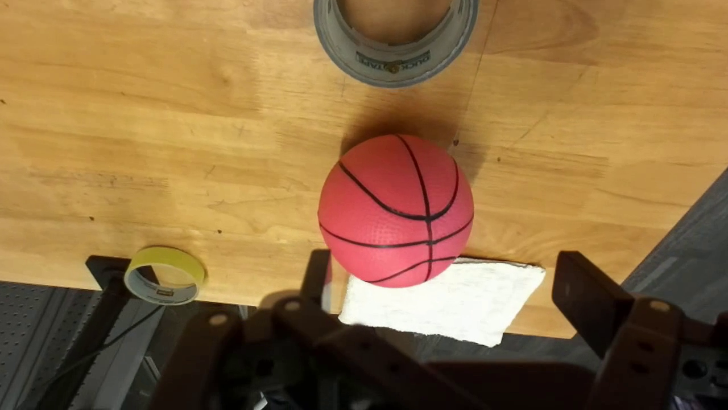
(1) Could you tell me the width of the ball seen at (395, 204)?
Solution: About 11.0 cm.
